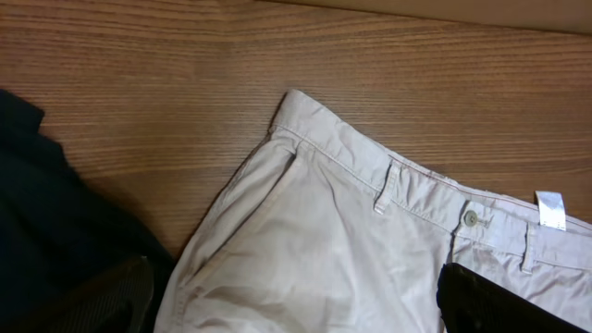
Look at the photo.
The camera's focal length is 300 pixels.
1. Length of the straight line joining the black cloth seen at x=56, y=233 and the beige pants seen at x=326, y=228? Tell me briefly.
Looks like 22.7cm.
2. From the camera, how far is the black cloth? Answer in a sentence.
It's about 23.6cm away.
